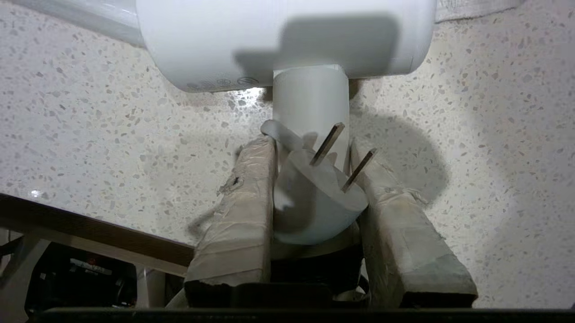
Report the depth value at the surface at column 489, row 129.
[A] 0.36 m
[B] 0.62 m
[C] 0.21 m
[C]
How far does the camera sit from the surface at column 554, row 253?
[A] 0.23 m
[B] 0.41 m
[C] 0.73 m
[A]
Work out how far the surface at column 532, row 123 is from the camera's viewpoint.
[A] 0.75 m
[B] 1.43 m
[C] 0.21 m
[D] 0.39 m
[C]
What is the distance between the camera and the surface at column 496, row 39?
[A] 0.19 m
[B] 0.40 m
[A]
